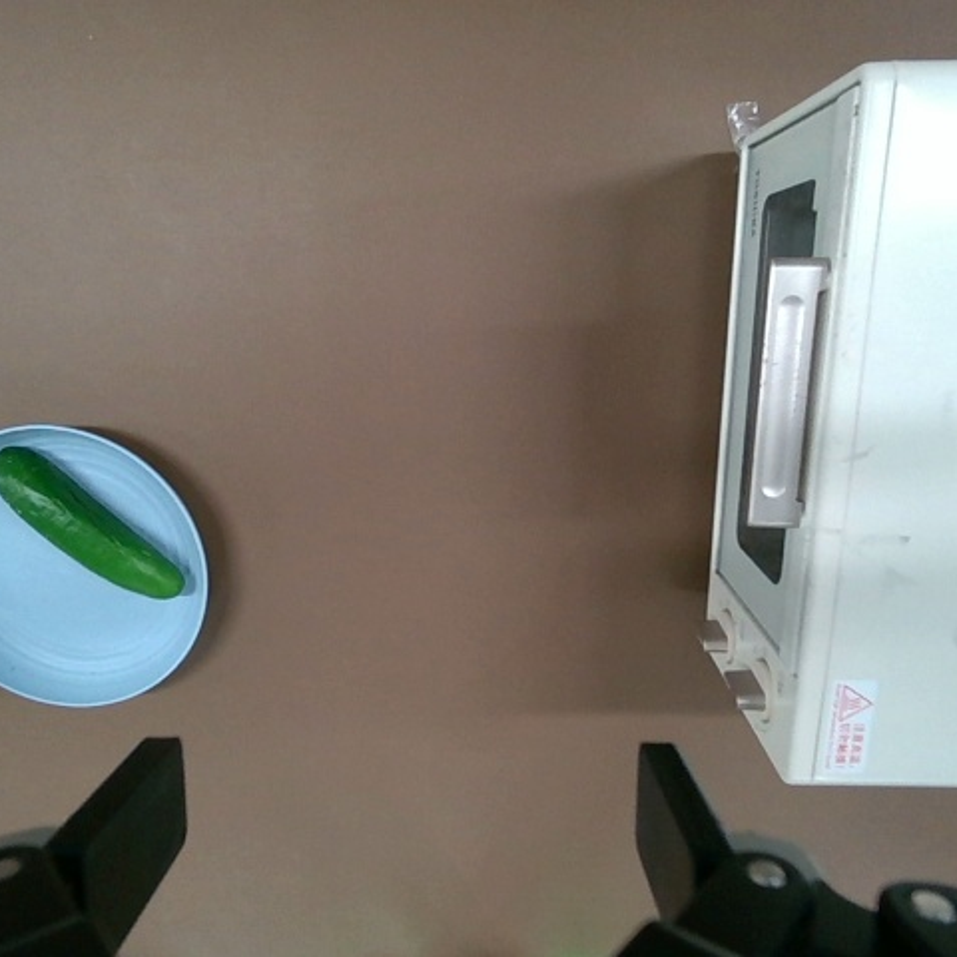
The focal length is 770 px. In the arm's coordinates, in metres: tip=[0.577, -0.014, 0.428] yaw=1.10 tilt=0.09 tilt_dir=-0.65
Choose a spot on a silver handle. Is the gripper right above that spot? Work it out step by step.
Silver handle: pixel (794, 280)
Spot straight below the gripper: (472, 425)
Offset right in the picture ~ 0.160 m
Offset up in the picture ~ 0.096 m
Picture right, in the arm's axes = (cos(yaw), sin(yaw)) = (cos(1.10), sin(1.10)) = (0.454, 0.891)
Picture up, in the arm's axes = (-sin(yaw), cos(yaw)) = (-0.891, 0.454)
Move = offset right * picture right + offset up * picture up = 0.160 * (0.454, 0.891) + 0.096 * (-0.891, 0.454) = (-0.013, 0.186) m
Target = tip + move = (0.577, -0.014) + (-0.013, 0.186) = (0.564, 0.172) m
Length of the move = sqrt((-0.013)**2 + 0.186**2) = 0.186 m
Lined up (within 0.02 m)? 0.186 >= 0.02, so no
